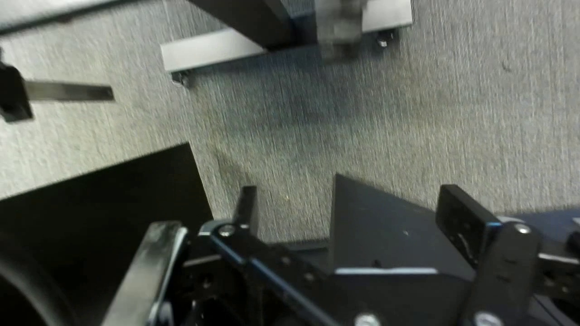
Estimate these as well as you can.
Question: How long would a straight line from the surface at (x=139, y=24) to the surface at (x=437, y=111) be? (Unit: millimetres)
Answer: 816 mm

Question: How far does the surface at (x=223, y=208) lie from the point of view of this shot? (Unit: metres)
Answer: 0.962 m

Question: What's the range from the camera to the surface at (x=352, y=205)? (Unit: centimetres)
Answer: 89.0 cm

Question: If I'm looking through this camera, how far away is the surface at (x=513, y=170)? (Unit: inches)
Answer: 32.0 in

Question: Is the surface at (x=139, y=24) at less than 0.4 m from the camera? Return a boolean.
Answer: false

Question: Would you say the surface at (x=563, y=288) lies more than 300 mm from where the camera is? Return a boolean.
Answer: false

